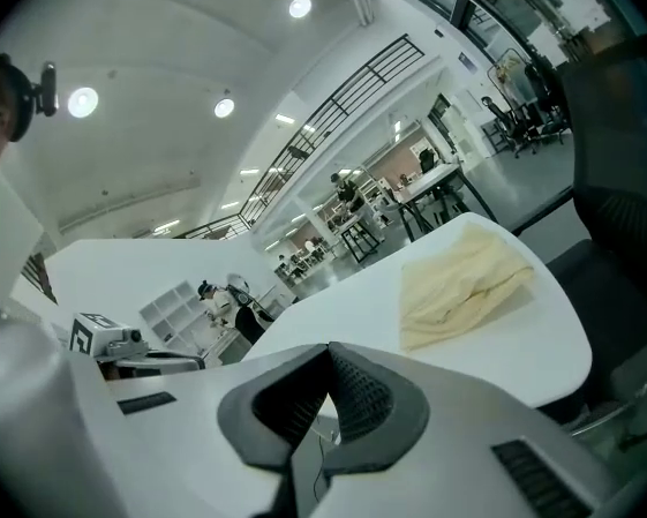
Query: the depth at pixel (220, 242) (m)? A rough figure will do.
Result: approx. 3.8 metres
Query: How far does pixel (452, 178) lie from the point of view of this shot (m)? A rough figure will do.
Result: approx. 1.3 metres
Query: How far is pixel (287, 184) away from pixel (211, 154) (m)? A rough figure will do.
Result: approx. 3.2 metres
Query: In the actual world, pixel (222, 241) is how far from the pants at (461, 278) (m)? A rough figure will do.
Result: approx. 4.5 metres
